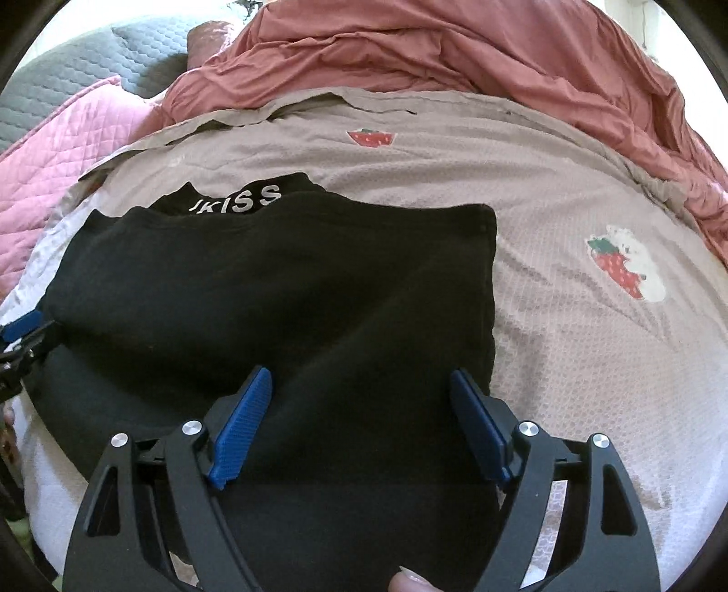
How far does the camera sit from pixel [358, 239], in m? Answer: Close to 0.146 m.
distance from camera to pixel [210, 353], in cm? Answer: It's roughly 11.0 cm from the lens.
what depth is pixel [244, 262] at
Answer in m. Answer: The depth is 0.137 m.
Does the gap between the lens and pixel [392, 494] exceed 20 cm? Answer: No.
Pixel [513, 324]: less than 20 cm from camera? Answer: Yes.
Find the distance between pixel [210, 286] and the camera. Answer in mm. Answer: It's 129 mm away.
